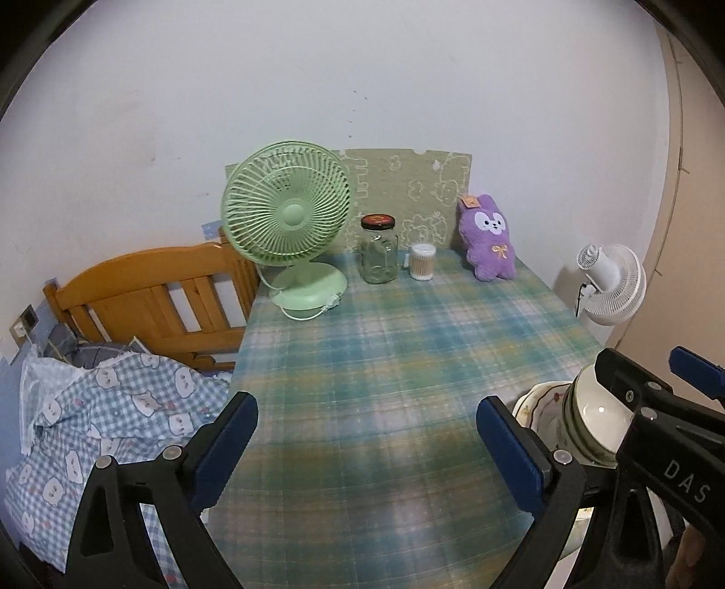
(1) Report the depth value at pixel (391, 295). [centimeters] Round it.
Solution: 58 cm
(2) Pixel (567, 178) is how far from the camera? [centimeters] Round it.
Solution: 62 cm
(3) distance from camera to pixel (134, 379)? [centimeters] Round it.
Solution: 59 cm
